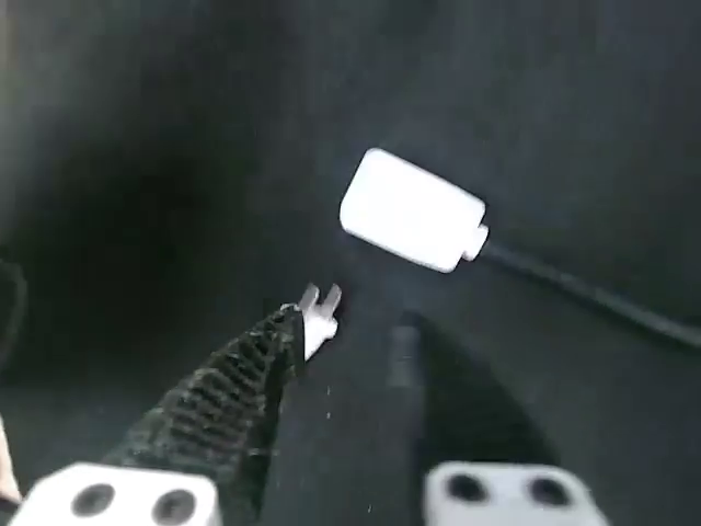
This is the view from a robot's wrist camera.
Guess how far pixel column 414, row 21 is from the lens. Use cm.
About 18.4 cm from the camera.
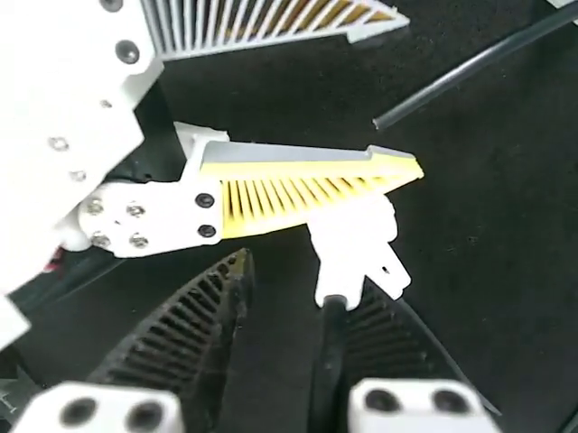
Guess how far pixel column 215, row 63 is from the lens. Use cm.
About 19.5 cm from the camera.
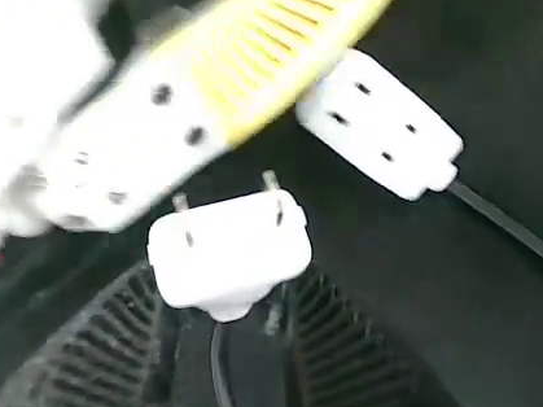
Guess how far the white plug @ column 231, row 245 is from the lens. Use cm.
About 10.9 cm from the camera.
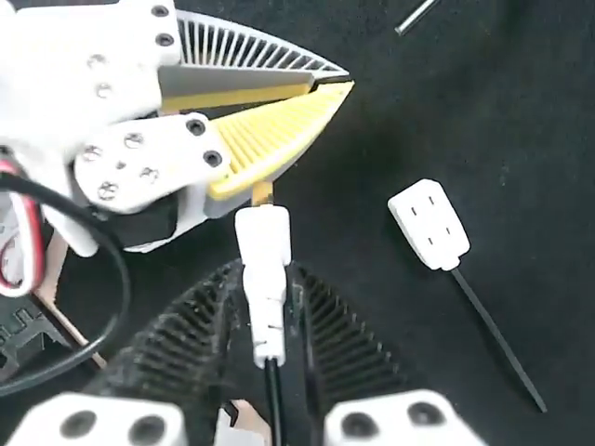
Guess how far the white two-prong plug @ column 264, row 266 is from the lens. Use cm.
About 12.8 cm from the camera.
